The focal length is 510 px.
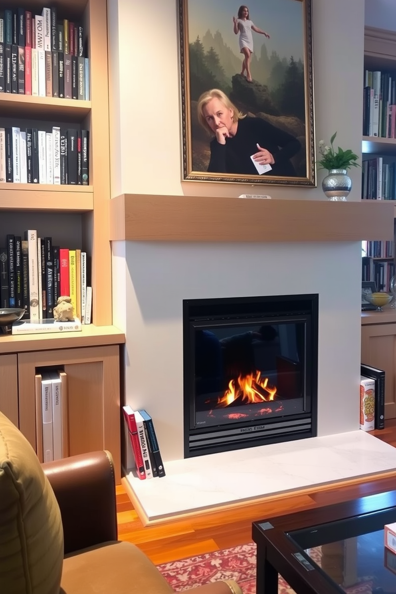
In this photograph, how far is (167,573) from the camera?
1784mm

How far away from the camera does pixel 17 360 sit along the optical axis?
222 centimetres

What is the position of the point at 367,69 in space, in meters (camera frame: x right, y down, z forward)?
(1.14, -1.53, 3.41)

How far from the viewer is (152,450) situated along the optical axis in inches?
93.7

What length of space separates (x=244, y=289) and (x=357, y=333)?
2.55 feet

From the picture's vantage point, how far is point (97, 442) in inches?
94.6

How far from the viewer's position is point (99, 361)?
2381 mm

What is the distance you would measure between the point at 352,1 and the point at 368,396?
2178 mm

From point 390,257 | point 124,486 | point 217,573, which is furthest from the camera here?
point 390,257

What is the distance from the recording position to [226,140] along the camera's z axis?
252 cm

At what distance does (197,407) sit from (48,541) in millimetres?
1843

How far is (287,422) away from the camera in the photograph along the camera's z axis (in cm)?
280

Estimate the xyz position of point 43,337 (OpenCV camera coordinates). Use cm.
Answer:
(-69, 18, 228)

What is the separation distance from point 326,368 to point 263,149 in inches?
48.8

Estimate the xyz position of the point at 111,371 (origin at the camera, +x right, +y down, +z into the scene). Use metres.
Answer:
(-0.40, 0.35, 2.39)

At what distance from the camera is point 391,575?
1273 millimetres

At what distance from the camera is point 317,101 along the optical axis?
2.72 metres

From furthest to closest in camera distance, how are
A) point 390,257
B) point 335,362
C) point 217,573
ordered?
point 390,257 > point 335,362 > point 217,573

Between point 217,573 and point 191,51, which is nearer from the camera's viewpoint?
point 217,573

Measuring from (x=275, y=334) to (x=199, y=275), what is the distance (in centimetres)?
59

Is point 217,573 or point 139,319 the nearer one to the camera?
point 217,573

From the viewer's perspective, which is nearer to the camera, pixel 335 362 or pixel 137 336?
pixel 137 336

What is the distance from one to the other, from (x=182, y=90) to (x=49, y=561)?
2139mm
